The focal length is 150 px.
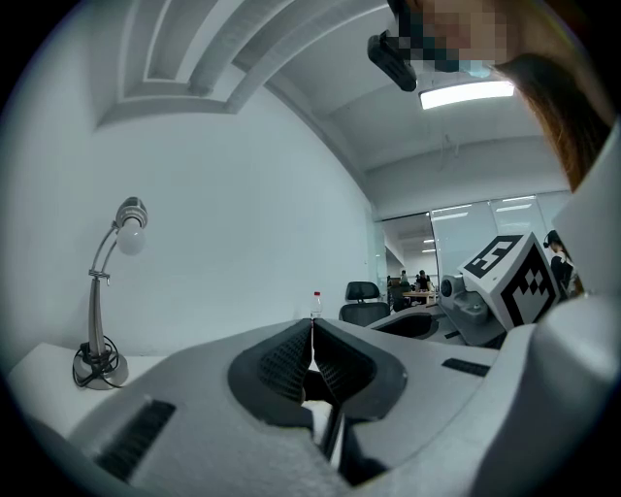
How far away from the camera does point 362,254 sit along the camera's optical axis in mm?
1692

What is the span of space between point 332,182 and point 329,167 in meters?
0.17

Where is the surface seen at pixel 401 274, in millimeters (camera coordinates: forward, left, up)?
(4580, -3114, -932)

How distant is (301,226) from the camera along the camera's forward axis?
35.02 inches

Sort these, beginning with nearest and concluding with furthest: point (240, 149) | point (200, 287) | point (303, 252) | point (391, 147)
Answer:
point (200, 287), point (240, 149), point (303, 252), point (391, 147)

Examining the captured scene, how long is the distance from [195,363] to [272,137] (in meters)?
1.05

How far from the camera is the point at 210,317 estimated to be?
44.3 centimetres

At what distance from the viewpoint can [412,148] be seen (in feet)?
6.62

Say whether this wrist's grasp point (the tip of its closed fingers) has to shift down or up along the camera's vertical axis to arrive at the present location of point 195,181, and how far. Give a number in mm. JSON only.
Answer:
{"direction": "up", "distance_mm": 307}

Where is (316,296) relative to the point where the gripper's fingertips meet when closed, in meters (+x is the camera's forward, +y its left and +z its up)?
(0.636, -0.021, -0.205)

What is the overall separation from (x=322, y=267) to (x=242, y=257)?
0.58 meters

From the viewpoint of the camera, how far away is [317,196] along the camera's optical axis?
107.7cm

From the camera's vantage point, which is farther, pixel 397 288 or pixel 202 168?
pixel 397 288

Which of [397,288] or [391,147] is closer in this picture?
[391,147]

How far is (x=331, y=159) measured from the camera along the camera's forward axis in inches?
54.35

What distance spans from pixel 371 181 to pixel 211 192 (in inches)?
114.05

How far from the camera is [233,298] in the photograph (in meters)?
0.53

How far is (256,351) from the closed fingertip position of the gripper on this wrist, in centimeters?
6.1

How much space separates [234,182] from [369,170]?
2930 millimetres

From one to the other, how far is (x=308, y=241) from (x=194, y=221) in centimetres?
62.8

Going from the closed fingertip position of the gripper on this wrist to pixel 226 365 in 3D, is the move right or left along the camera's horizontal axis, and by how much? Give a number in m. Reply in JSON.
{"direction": "left", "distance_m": 0.042}

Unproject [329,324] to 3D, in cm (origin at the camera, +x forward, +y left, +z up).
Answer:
(9.3, -1.2, -5.3)

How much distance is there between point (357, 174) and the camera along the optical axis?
237.7 centimetres

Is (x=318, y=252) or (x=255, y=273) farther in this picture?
(x=318, y=252)

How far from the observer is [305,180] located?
97.9cm

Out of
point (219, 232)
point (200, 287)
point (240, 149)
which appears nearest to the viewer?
point (200, 287)

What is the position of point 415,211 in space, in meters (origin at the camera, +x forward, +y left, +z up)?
(2.163, -1.785, 0.622)
